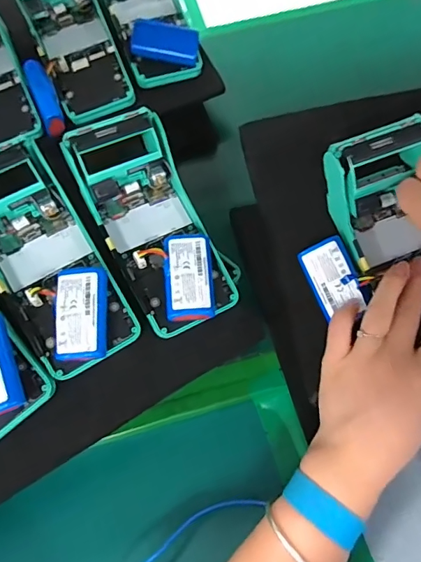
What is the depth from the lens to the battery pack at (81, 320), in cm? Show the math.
Edge pixels: (82, 267), (82, 361)
Physical size across the view ≈ 6.9 cm
Size in the image = 361 - 267 = 94 px
Focal length ≈ 450 px
Distance from the camera = focal length * physical size / size in the image = 450 * 6.9 / 94 = 33.0 cm
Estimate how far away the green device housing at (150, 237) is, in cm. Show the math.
Edge pixels: (100, 121), (204, 321)
Physical size across the view ≈ 18.3 cm
Size in the image = sqrt((204 - 100)^2 + (321 - 121)^2) = 225 px
Distance from the camera = focal length * physical size / size in the image = 450 * 18.3 / 225 = 36.6 cm
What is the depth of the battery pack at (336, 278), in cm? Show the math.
Edge pixels: (328, 238), (362, 311)
Physical size across the view ≈ 6.2 cm
Size in the image = sqrt((362 - 328)^2 + (311 - 238)^2) = 81 px
Distance from the camera = focal length * physical size / size in the image = 450 * 6.2 / 81 = 34.4 cm
